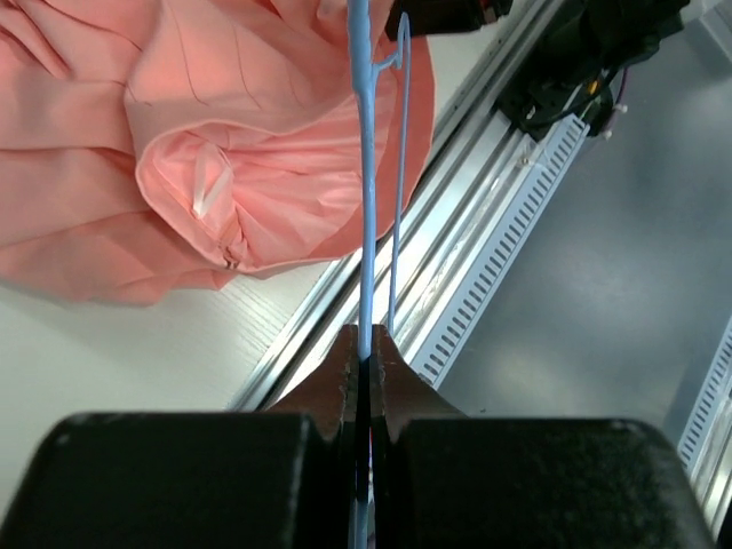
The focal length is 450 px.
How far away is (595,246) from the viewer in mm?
527

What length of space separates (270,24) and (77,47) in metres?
0.147

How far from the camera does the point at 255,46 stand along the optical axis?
34.4cm

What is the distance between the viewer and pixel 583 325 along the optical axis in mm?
514

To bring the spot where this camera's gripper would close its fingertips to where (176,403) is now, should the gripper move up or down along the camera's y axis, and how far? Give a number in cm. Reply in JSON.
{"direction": "down", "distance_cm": 8.3}

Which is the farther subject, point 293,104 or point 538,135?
point 538,135

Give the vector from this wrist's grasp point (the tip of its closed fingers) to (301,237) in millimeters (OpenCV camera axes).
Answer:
(-56, -52, 227)

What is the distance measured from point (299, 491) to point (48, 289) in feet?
1.147

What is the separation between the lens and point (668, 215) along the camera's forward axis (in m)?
0.577

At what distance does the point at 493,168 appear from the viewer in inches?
18.92

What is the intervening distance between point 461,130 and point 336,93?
0.154m

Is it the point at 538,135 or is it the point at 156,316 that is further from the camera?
the point at 538,135

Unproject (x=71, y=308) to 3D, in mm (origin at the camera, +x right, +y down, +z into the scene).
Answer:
(-225, 23, 334)

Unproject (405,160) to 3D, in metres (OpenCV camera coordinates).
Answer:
(0.032, -0.105, 0.400)

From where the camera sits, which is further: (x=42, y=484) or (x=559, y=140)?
(x=559, y=140)

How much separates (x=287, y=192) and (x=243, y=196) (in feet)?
0.125

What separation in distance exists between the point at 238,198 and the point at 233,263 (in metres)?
0.093

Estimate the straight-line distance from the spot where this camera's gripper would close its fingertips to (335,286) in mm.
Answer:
262

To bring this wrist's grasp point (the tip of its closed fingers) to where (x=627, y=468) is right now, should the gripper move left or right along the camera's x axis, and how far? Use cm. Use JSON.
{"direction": "right", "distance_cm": 2.0}

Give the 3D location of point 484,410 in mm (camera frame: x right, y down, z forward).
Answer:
(118, 136, 460)

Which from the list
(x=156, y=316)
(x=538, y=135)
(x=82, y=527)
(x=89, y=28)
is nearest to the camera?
(x=82, y=527)

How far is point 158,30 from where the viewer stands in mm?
299

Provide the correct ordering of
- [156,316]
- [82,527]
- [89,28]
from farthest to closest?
[156,316] → [89,28] → [82,527]

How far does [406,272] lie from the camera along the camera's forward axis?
0.437 m

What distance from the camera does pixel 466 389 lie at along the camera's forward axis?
17.87 inches

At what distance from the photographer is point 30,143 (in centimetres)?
28.9

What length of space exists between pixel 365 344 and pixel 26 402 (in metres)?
0.328
